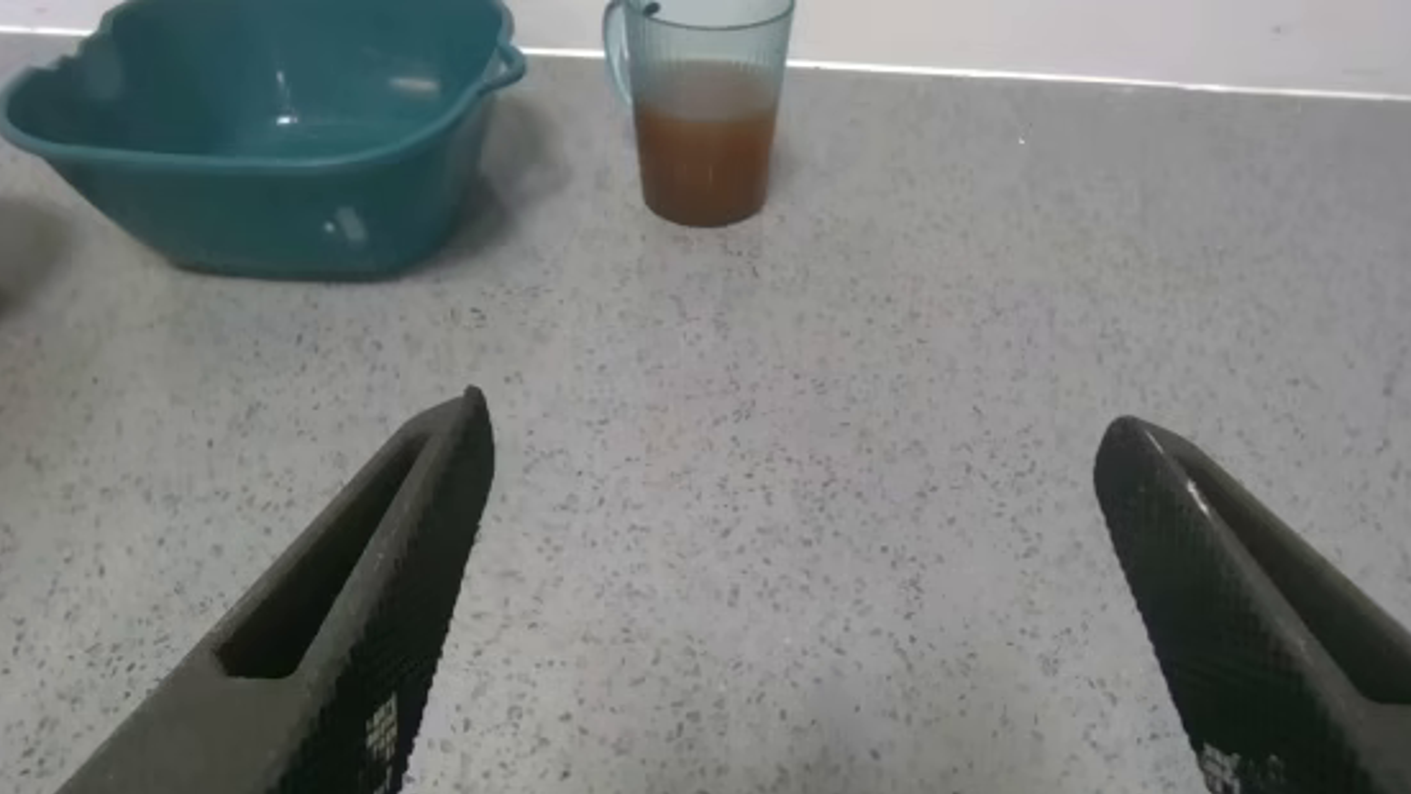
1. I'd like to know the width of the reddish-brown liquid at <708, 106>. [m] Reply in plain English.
Edge to edge, the reddish-brown liquid at <708, 106> spans 0.068 metres.
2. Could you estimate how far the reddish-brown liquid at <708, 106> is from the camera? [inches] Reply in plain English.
The estimated depth of the reddish-brown liquid at <708, 106> from the camera is 15.9 inches.
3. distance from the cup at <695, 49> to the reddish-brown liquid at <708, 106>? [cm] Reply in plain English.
A straight line from the cup at <695, 49> to the reddish-brown liquid at <708, 106> would be 2.7 centimetres long.
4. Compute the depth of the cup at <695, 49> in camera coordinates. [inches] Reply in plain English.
Looking through the camera, the cup at <695, 49> is about 15.1 inches away.
